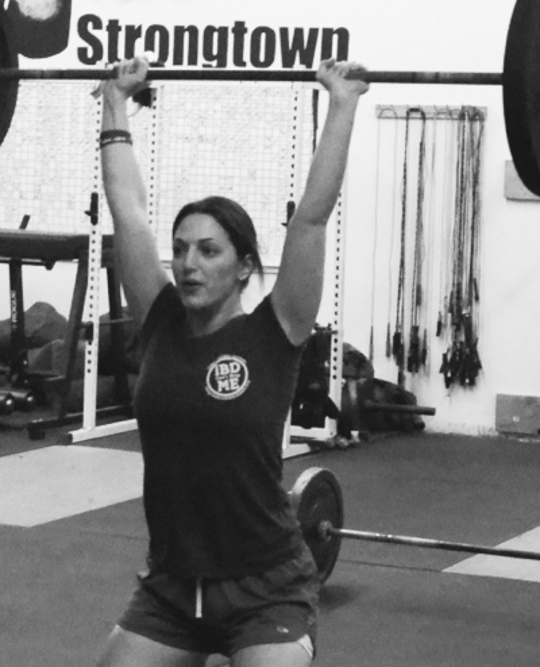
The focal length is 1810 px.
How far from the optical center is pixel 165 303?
2.77 m

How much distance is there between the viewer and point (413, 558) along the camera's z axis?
19.2 ft

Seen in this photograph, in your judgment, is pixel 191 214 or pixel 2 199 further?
pixel 2 199

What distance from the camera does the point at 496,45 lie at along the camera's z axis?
8431 millimetres

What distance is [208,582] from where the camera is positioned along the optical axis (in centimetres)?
266

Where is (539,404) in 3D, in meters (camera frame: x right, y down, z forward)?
(1.26, 0.33, 8.47)

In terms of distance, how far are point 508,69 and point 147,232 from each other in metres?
0.80

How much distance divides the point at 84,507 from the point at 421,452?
2058 mm

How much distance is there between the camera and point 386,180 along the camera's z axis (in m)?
8.69

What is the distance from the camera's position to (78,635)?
474 centimetres

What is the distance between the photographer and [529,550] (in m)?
5.24

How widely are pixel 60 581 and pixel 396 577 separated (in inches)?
40.6

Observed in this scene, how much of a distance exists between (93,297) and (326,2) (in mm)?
1938

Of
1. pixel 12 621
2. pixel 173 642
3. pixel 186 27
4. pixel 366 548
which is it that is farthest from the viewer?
pixel 186 27

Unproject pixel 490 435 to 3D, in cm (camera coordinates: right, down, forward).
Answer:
(105, 48, 859)

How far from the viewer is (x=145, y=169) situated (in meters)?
8.56

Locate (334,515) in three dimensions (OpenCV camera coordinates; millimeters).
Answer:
(183, 520, 5171)

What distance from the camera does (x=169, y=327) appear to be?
9.03ft

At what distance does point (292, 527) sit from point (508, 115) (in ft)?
2.98

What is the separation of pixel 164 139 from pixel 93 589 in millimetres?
4041

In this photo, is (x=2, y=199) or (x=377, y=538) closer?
(x=377, y=538)

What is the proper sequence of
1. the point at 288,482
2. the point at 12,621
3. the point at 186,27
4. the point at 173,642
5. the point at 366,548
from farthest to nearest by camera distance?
the point at 186,27 → the point at 288,482 → the point at 366,548 → the point at 12,621 → the point at 173,642

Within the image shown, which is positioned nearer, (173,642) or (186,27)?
(173,642)
